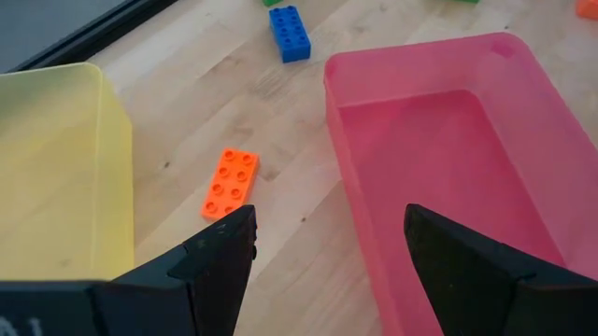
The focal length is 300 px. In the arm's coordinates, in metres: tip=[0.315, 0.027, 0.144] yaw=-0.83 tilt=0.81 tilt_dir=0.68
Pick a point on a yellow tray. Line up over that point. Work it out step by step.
Yellow tray: pixel (56, 168)
Where the gripper would land: (302, 275)
Error right in the picture ≈ -0.228 m
Error up in the picture ≈ 0.092 m
Picture right, in the arm's axes = (cos(yaw), sin(yaw)) = (cos(-0.83), sin(-0.83)) = (0.675, -0.738)
Picture up, in the arm's axes = (-sin(yaw), cos(yaw)) = (0.738, 0.675)
Move = error right * picture right + error up * picture up = -0.228 * (0.675, -0.738) + 0.092 * (0.738, 0.675) = (-0.086, 0.230) m
Target = tip + move = (0.315, 0.027) + (-0.086, 0.230) = (0.229, 0.257) m
Length of the move = sqrt((-0.086)^2 + 0.230^2) = 0.246 m
Lined up to begin with (within 0.02 m)? 0.246 >= 0.02, so no
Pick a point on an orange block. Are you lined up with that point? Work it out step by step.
Orange block: pixel (230, 183)
Where the gripper would land: (302, 275)
Error right in the picture ≈ -0.062 m
Error up in the picture ≈ 0.072 m
Picture right, in the arm's axes = (cos(yaw), sin(yaw)) = (cos(-0.83), sin(-0.83)) = (0.675, -0.738)
Picture up, in the arm's axes = (-sin(yaw), cos(yaw)) = (0.738, 0.675)
Move = error right * picture right + error up * picture up = -0.062 * (0.675, -0.738) + 0.072 * (0.738, 0.675) = (0.011, 0.094) m
Target = tip + move = (0.315, 0.027) + (0.011, 0.094) = (0.326, 0.121) m
Length of the move = sqrt(0.011^2 + 0.094^2) = 0.095 m
Lined up (within 0.02 m)? 0.095 >= 0.02, so no
